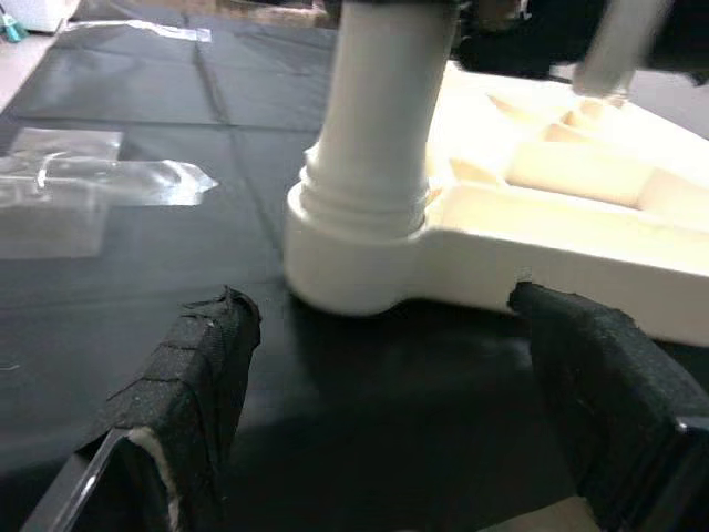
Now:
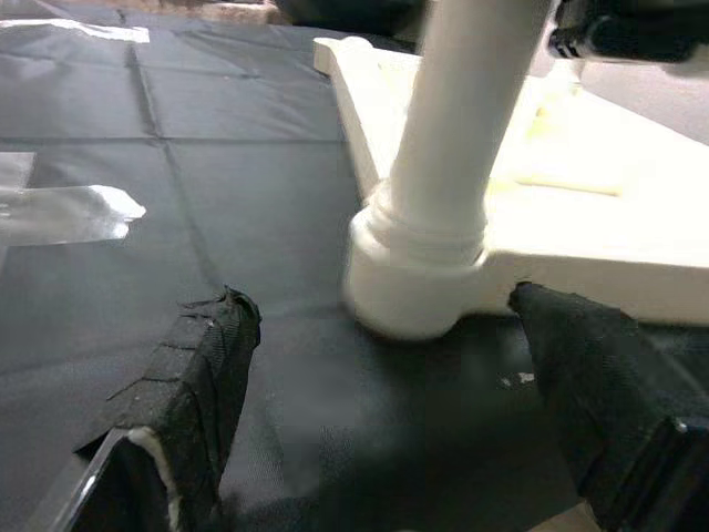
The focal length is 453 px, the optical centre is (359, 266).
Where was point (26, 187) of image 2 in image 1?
[117, 160]
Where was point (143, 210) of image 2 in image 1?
[215, 182]
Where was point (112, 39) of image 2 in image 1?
[180, 38]
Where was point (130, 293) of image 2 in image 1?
[208, 247]
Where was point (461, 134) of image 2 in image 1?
moved
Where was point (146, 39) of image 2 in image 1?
[209, 39]
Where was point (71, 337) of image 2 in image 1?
[164, 277]
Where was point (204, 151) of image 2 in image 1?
[264, 137]
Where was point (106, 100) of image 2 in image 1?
[177, 91]
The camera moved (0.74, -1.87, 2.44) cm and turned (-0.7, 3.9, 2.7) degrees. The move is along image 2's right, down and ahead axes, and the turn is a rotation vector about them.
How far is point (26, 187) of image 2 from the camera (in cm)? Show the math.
In image 1: (117, 160)
Lens distortion: small
Corrected for the turn = (117, 160) rotated by (0.7, -3.9, -2.7) degrees = (70, 162)
Disparity in x = 70 − 26 = 44 px
Pixels from centre = 70 − 359 = -289 px
Depth = (focal length × move right − pixels from centre × move ahead) / disparity = (453 × 0.74 − (-289) × 2.44) / 44 = (335.22 − (-705.16)) / 44 = 1040.38 / 44 = 23.6 cm
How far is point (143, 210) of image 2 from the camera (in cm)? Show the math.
In image 1: (215, 182)
Lens distortion: small
Corrected for the turn = (215, 182) rotated by (0.7, -3.9, -2.7) degrees = (176, 182)
Disparity in x = 176 − 143 = 33 px
Pixels from centre = 176 − 359 = -183 px
Depth = (focal length × move right − pixels from centre × move ahead) / disparity = (453 × 0.74 − (-183) × 2.44) / 33 = (335.22 − (-446.52)) / 33 = 781.74 / 33 = 23.7 cm
